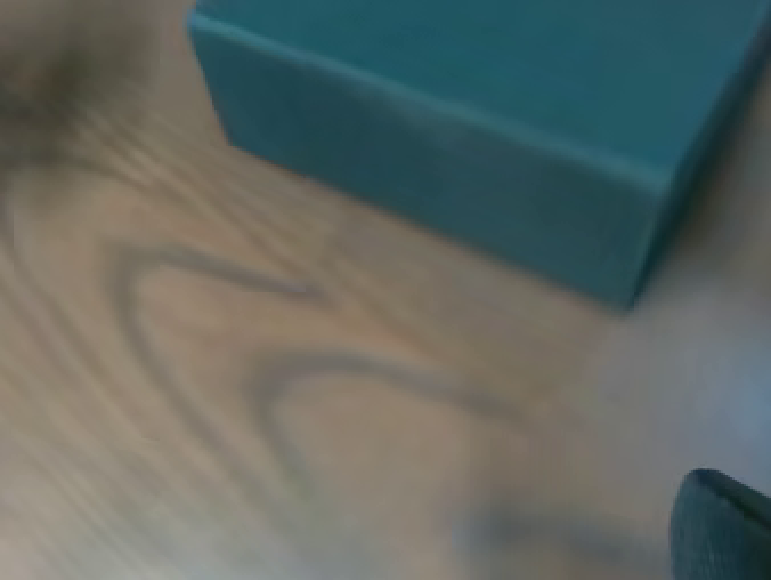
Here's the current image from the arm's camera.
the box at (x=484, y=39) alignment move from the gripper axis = right by 0.066 metres / up by 0.033 metres
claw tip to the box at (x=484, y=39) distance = 0.217 metres
